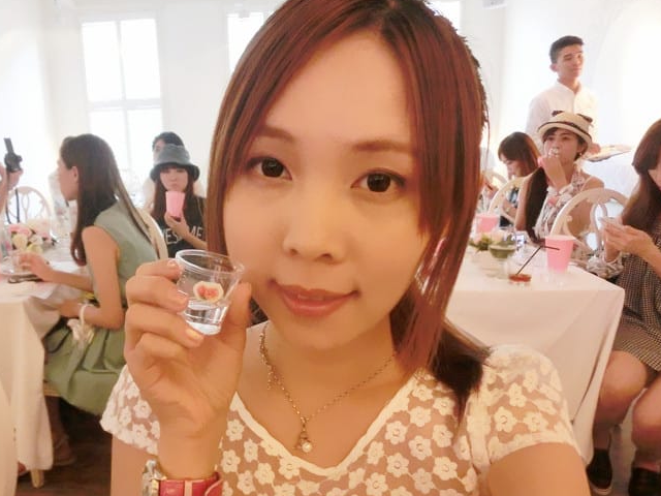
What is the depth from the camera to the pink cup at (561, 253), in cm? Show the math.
Edges: (559, 234), (559, 271)
Physical span across the view: about 11.1 cm
Span in the image = 271 - 234 = 37 px
Focal length: about 570 px
Depth = focal length * physical span / span in the image = 570 * 11.1 / 37 = 171.0 cm
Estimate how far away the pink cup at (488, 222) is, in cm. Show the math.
Edges: (475, 222), (499, 222)
Physical span across the view: about 10.0 cm
Span in the image = 499 - 475 = 24 px
Depth = focal length * physical span / span in the image = 570 * 10.0 / 24 = 237.5 cm
